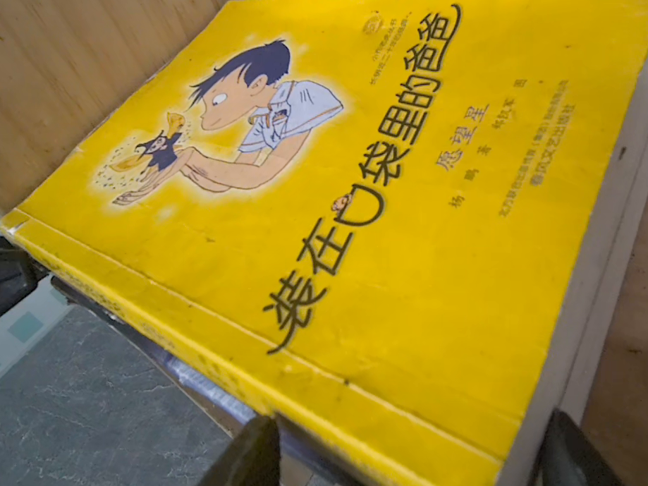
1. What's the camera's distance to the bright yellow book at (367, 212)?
Around 11.8 centimetres.
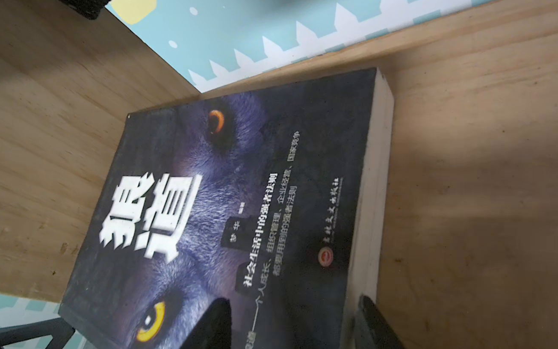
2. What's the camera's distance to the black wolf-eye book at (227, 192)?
Around 15.0 centimetres.
